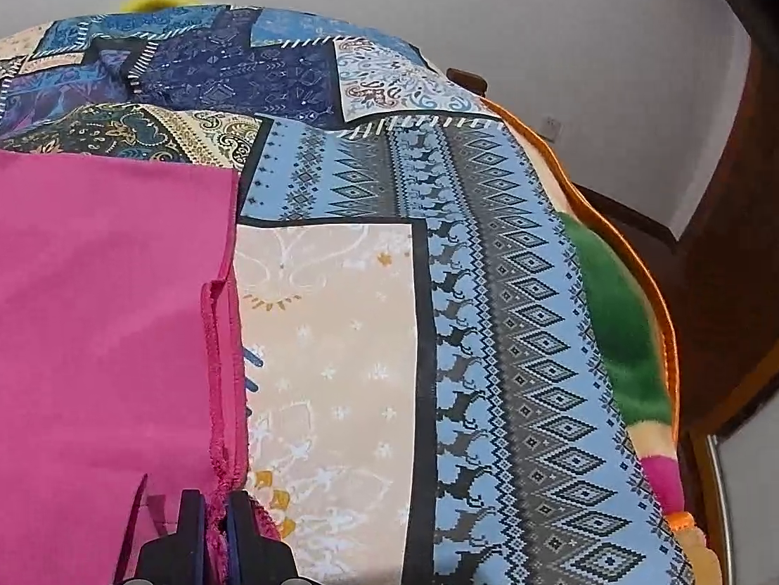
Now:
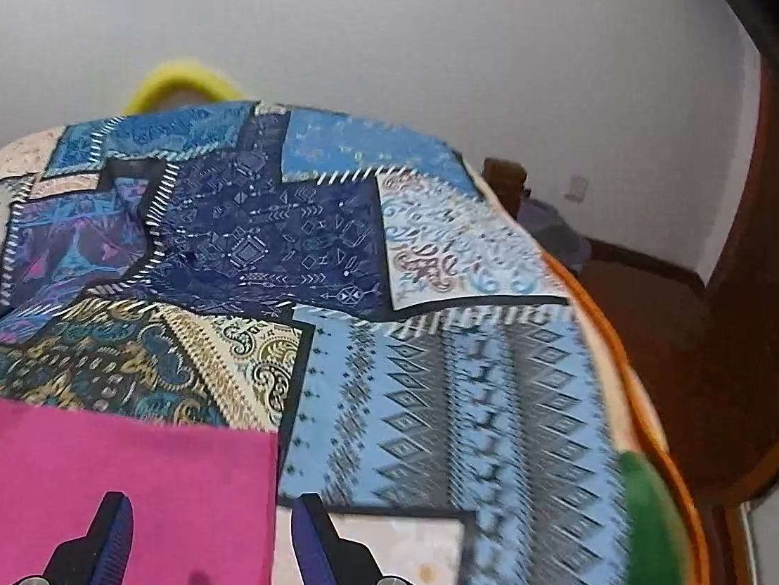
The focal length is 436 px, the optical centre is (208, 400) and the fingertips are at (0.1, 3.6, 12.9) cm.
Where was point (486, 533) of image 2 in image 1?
[436, 233]
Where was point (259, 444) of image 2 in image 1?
[223, 173]
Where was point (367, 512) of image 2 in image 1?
[322, 221]
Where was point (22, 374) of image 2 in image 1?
[15, 147]
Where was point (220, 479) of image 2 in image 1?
[188, 197]
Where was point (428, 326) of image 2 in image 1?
[374, 130]
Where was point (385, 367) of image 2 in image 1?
[336, 146]
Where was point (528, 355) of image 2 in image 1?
[464, 144]
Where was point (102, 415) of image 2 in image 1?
[87, 156]
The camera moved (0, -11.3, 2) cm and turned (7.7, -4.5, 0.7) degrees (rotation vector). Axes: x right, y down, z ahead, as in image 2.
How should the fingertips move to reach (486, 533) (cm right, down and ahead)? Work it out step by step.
Match in image 1: (436, 233)
Lens distortion: too large to triangulate
Estimated depth ≈ 15.4 cm
Right of the camera ≈ 12.0 cm
Down from the camera ≈ 5.8 cm
From the fingertips = (right, down, depth) - fingertips = (12.0, 5.8, 15.4) - (0.1, 3.6, 12.9) = (11.9, 2.2, 2.5) cm
Between the fingers? no
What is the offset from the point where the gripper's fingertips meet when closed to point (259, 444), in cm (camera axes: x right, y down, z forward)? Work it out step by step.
Match in image 1: (223, 173)
Lens distortion: too large to triangulate
Estimated depth ≈ 21.4 cm
Right of the camera = (x - centre x) * depth / focal length = (259 - 208) * 21.4 / 436 = 2.5 cm
Down from the camera = (y - centre y) * depth / focal length = (444 - 400) * 21.4 / 436 = 2.2 cm
From the fingertips = (right, down, depth) - fingertips = (2.5, 2.2, 21.4) - (0.1, 3.6, 12.9) = (2.4, -1.4, 8.5) cm
Between the fingers? no
